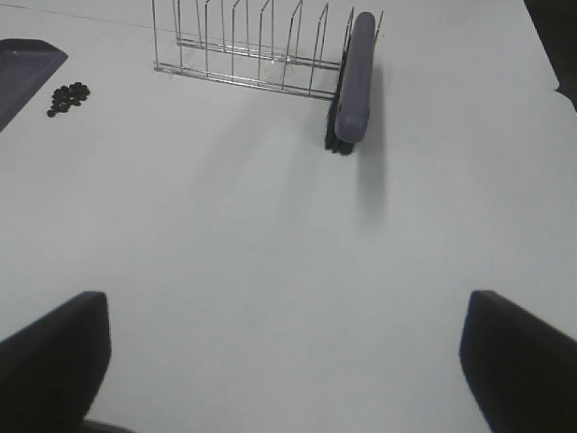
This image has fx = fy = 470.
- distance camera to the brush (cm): 43.6
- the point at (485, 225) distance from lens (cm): 50.1
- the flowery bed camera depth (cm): Not visible
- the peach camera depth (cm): No peach in view
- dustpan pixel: (16, 73)
